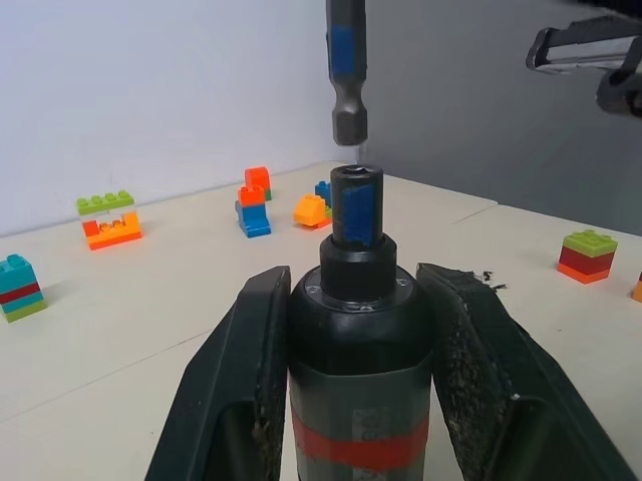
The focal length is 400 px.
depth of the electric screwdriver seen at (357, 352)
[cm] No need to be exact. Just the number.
8
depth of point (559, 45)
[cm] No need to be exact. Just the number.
12
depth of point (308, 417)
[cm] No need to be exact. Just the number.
8
